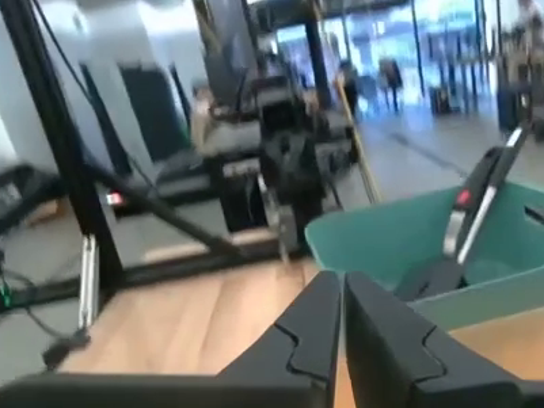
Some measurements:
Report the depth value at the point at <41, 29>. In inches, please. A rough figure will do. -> 28 in
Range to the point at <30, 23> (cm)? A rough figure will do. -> 69 cm
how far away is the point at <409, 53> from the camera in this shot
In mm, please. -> 4595 mm
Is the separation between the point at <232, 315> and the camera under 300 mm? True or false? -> false
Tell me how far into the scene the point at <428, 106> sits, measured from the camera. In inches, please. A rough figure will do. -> 186 in
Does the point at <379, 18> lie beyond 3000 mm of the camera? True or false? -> true
